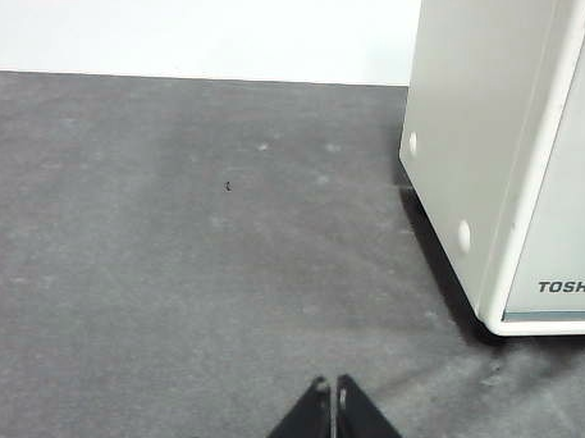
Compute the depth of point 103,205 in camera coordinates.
42.8 cm
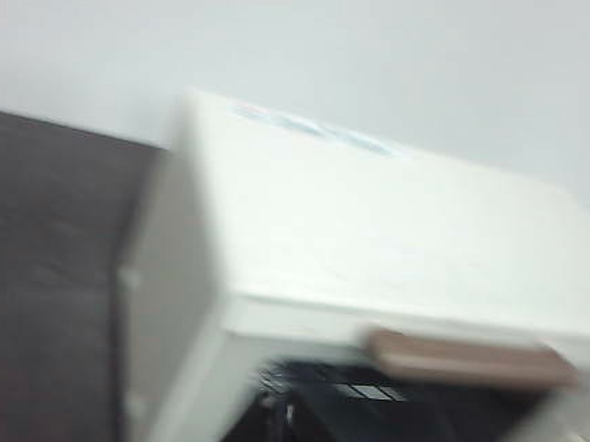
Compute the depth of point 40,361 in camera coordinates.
44.9 cm
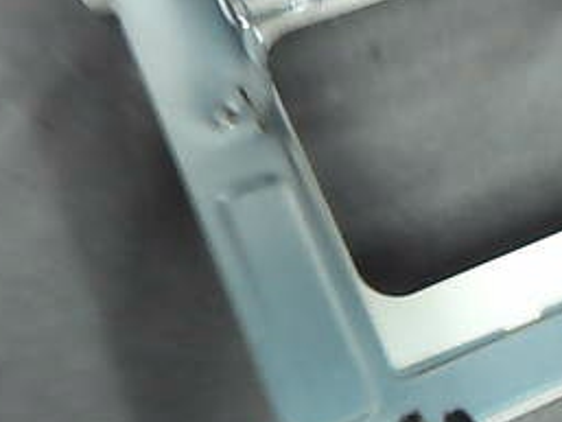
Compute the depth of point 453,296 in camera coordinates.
26.1 cm
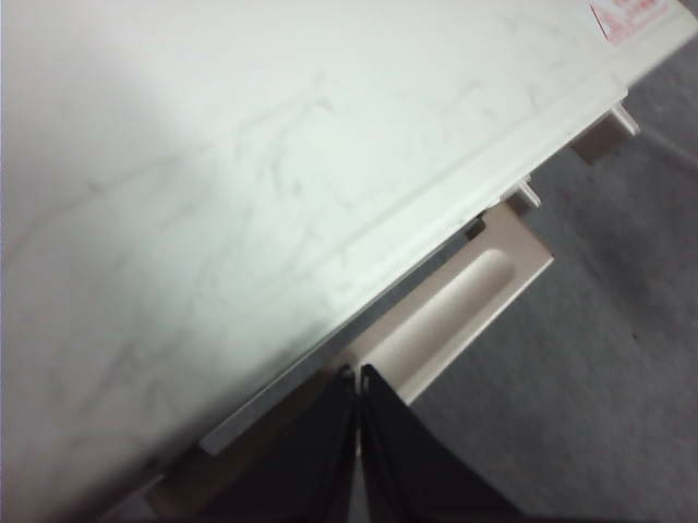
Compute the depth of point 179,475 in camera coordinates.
10.6 cm
